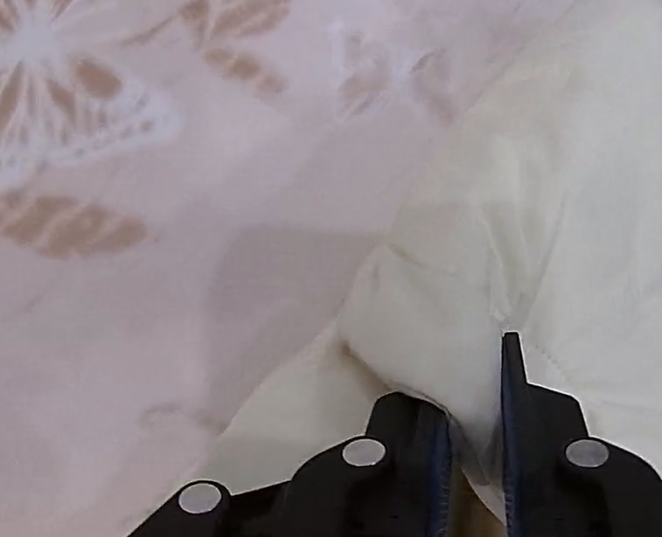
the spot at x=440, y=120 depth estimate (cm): 23.3
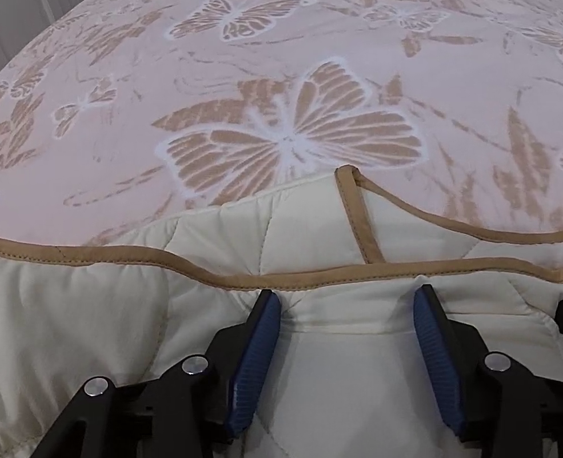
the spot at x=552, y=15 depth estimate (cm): 22.7
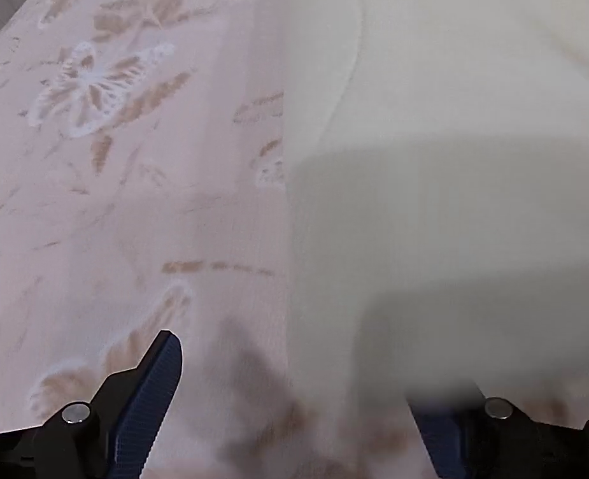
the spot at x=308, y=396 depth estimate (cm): 13.7
